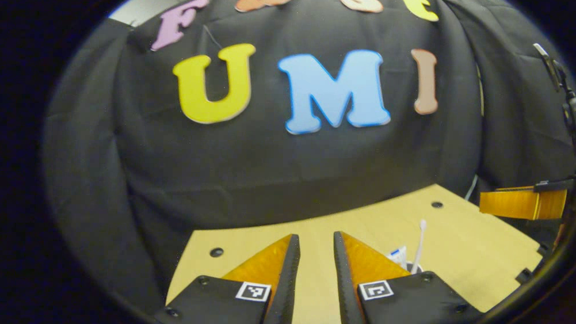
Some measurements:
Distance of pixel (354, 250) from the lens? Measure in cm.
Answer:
Roughly 10.3cm from the viewpoint.
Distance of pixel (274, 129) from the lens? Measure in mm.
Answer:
The depth is 582mm.
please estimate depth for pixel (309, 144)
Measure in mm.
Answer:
Estimated at 605mm.
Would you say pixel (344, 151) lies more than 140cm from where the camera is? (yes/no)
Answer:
No
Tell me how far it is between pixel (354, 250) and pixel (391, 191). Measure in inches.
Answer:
My estimate is 28.0in.
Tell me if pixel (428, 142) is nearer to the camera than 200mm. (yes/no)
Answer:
No
